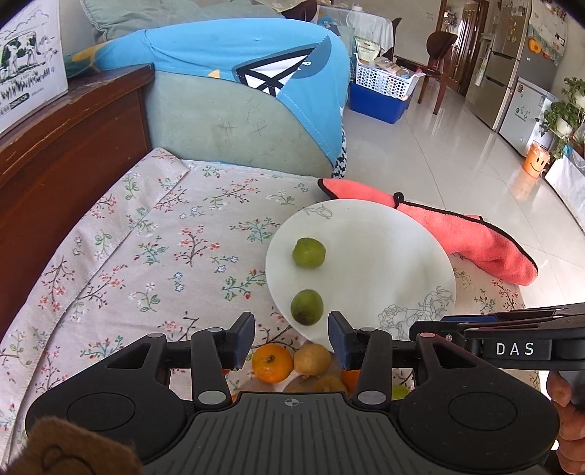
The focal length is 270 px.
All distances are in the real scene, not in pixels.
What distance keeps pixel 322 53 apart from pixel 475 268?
35.3 cm

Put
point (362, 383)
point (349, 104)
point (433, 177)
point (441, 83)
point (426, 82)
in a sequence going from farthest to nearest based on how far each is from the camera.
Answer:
point (426, 82), point (441, 83), point (349, 104), point (433, 177), point (362, 383)

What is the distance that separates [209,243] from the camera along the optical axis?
0.986 feet

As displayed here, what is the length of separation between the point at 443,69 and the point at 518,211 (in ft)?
4.690

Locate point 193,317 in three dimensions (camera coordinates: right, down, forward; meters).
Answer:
(-0.091, 0.059, 0.233)

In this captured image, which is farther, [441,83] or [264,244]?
[441,83]

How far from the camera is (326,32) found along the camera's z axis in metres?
0.273

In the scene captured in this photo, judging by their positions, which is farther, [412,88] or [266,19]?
[412,88]

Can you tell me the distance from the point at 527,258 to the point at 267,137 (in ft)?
1.373

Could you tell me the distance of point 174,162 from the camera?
14.92 inches

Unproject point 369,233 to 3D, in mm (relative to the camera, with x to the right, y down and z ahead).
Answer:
(92, -23, 318)

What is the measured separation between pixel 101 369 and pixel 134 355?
17mm

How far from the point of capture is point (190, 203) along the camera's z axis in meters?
0.352

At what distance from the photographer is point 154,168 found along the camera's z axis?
0.354 meters

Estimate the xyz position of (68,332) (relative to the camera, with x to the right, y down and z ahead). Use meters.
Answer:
(-0.232, 0.082, 0.201)

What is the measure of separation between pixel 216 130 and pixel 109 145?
167 millimetres

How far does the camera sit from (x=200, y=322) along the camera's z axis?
0.756 ft

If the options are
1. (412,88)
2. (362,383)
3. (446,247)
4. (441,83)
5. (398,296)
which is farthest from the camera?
(441,83)

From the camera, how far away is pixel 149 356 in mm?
75

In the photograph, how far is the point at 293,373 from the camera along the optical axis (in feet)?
0.682

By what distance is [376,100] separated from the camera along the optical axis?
4.871 ft

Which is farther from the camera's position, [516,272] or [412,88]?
[412,88]

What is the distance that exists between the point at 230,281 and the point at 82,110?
263mm
